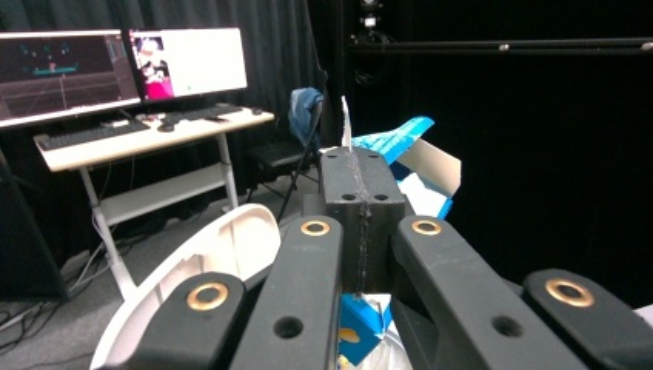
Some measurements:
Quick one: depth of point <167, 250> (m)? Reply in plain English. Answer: The estimated depth of point <167, 250> from the camera is 1.98 meters.
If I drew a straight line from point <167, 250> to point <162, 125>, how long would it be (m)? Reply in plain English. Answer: The segment joining point <167, 250> and point <162, 125> has a length of 0.77 meters.
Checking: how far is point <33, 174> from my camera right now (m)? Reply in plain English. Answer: The image puts point <33, 174> at a depth of 1.63 meters.
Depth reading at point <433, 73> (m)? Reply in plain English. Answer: Relative to the camera, point <433, 73> sits at a depth of 1.27 meters.
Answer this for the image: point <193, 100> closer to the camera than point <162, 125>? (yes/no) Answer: no
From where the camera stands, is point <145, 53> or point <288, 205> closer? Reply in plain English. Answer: Of point <288, 205> and point <145, 53>, the one nearer the lens is point <145, 53>.
